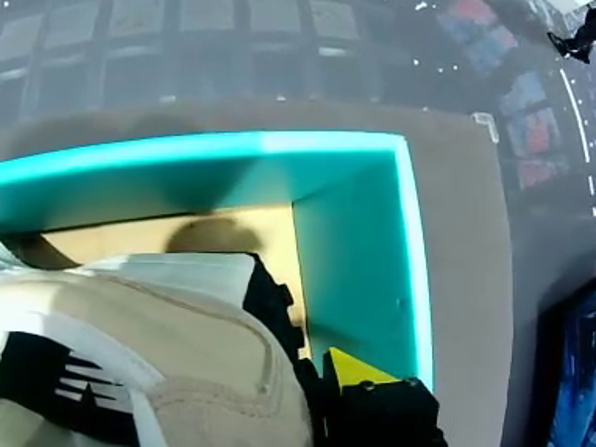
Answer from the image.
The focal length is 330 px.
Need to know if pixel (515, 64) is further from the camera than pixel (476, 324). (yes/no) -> Yes
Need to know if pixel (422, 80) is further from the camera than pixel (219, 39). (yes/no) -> Yes
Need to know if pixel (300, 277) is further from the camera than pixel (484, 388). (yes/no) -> No
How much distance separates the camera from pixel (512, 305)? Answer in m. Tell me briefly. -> Its depth is about 0.35 m.
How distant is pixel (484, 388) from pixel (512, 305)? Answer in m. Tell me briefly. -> Somewhere around 0.11 m.
